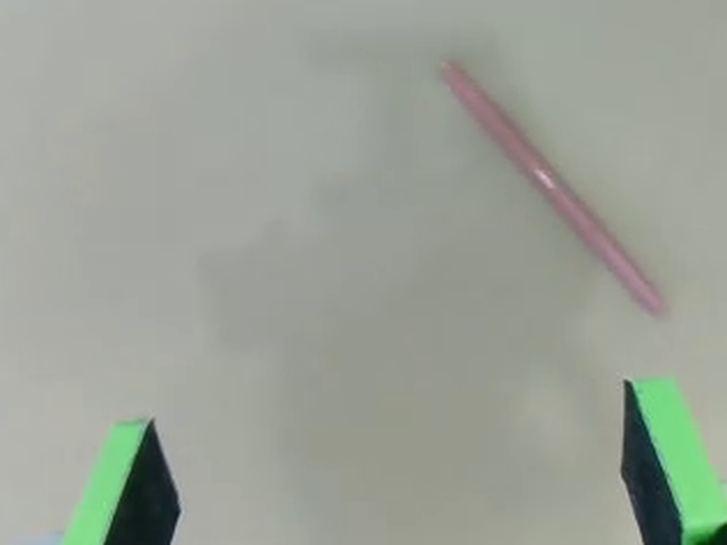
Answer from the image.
So how far is the surface at (203, 164) from the reddish-brown pen at pixel (555, 187) (millimetres)?
Answer: 153 mm
Judge whether the surface at (424, 97) lies more than 700 mm away from the camera.
Answer: no
how far is it the surface at (302, 401) to the surface at (49, 187)
(Unit: millimetres)
Answer: 152 mm
How far from the surface at (424, 97) is the surface at (672, 318) (millimetres)?
Answer: 146 mm
